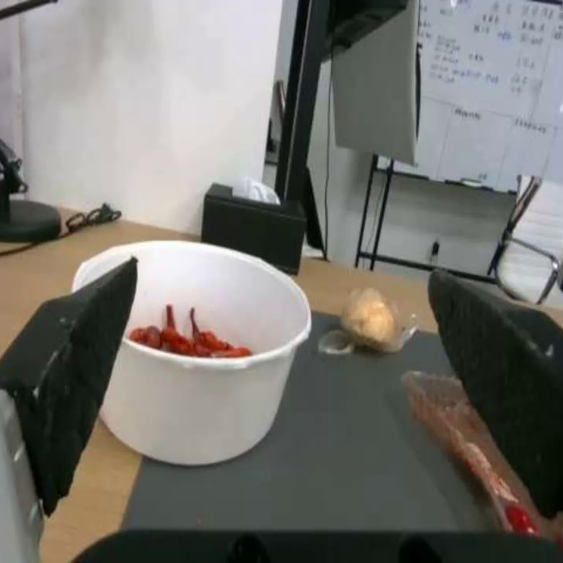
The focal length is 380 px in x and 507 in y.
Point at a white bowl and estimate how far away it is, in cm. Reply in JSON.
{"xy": [181, 409], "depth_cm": 29.5}
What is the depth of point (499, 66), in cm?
270.2
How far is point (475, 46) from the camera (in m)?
2.672
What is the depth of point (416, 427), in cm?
42.3
